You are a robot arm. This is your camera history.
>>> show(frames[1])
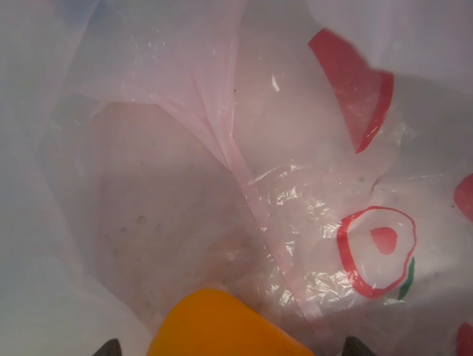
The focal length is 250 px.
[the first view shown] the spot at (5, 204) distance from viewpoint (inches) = 5
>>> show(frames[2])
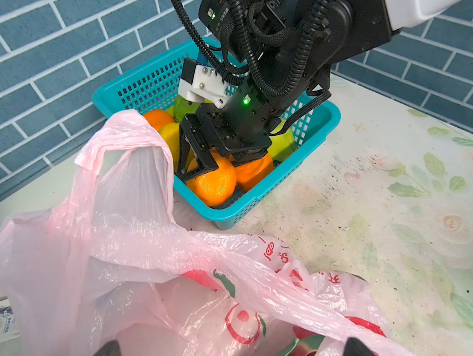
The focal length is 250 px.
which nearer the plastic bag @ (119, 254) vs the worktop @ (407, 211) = plastic bag
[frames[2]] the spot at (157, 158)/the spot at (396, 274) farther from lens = spot at (396, 274)
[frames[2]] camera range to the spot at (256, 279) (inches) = 9
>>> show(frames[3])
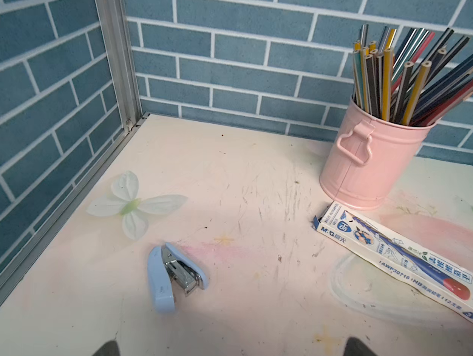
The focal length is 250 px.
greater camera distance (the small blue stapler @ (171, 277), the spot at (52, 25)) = spot at (52, 25)
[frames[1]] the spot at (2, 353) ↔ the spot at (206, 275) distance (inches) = 5
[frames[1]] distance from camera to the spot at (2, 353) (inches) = 5
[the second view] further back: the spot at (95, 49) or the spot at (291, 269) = spot at (95, 49)
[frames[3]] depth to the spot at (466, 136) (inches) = 19
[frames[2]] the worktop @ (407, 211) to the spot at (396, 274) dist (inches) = 4
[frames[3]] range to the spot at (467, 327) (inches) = 9
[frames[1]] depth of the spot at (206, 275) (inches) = 5
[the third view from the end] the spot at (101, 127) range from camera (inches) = 6
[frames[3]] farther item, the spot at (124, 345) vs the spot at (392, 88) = spot at (392, 88)
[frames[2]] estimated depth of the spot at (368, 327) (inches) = 9
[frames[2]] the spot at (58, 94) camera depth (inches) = 19
